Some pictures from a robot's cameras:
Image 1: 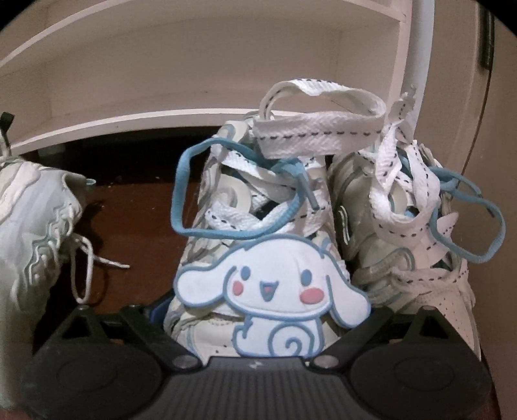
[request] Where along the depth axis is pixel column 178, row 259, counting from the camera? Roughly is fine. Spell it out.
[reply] One hundred eighty-five millimetres
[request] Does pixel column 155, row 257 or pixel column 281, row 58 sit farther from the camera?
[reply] Pixel column 281, row 58
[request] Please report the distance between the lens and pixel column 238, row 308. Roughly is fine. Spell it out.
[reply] Eighty millimetres
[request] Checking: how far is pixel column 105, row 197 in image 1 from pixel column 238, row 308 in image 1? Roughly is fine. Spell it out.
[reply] Two hundred fifty millimetres
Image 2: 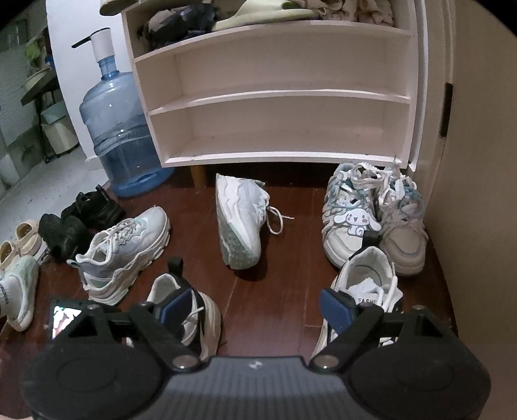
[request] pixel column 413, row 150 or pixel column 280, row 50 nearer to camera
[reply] Pixel column 413, row 150
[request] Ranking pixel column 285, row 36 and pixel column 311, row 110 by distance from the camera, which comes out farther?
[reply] Pixel column 311, row 110
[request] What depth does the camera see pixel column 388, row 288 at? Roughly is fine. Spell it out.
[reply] Two hundred forty-six millimetres
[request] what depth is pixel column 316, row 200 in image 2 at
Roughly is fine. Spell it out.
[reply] Five hundred twenty-seven millimetres
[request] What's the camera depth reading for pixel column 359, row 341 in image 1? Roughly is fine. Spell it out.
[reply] Sixty-four millimetres
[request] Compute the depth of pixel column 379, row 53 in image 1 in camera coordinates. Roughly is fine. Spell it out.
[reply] Two hundred eight millimetres
